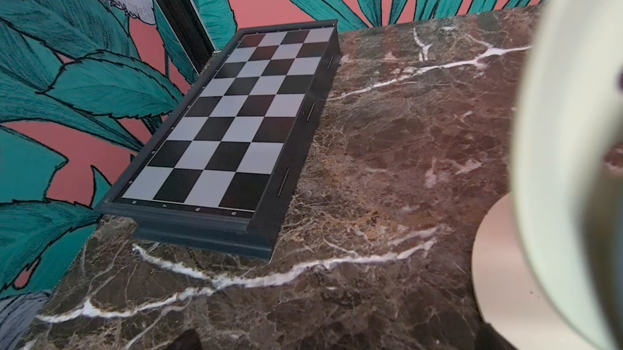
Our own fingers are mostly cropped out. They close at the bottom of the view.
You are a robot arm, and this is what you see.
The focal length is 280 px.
After going 2.6 in forward, am I still short of the chessboard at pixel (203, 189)?
Answer:
Yes
How far do the fingertips need to slide left or right to match up with the chessboard in inches?
Answer:
3.6 in to the left
